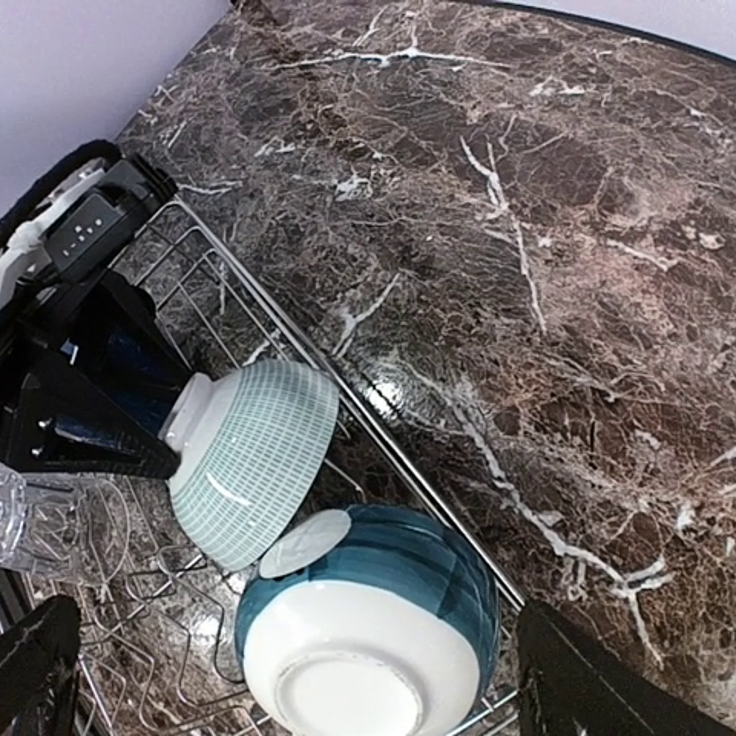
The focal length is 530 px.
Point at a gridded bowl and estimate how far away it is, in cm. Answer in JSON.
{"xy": [250, 433], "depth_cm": 22.3}
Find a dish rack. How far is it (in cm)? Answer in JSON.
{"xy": [161, 673], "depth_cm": 32.7}
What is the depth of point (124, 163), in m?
0.172
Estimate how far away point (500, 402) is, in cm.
28.3
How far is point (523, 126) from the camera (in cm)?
33.2
